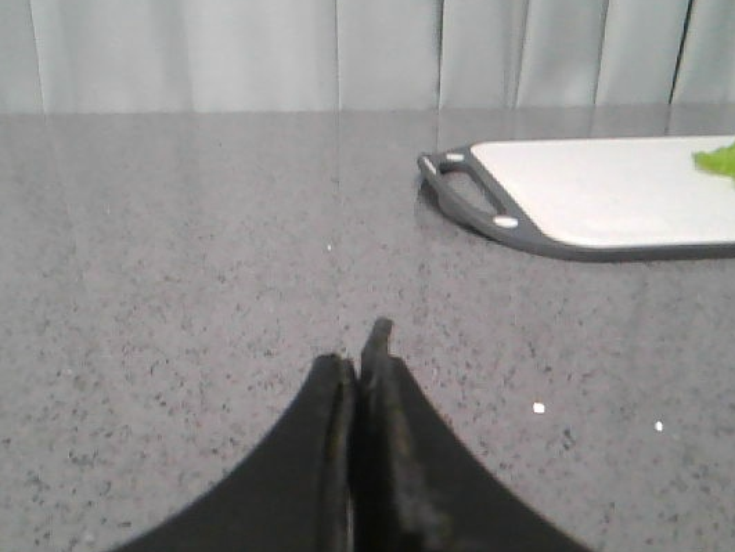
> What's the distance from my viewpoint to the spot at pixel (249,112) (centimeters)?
75.6 centimeters.
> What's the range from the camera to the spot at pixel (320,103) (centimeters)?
76.1 centimeters.
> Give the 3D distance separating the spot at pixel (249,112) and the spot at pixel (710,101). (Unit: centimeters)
54.6 centimeters.
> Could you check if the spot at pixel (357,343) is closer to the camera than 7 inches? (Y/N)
N.
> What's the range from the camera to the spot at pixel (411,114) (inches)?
29.5 inches.
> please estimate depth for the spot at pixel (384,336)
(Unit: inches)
5.1 inches.
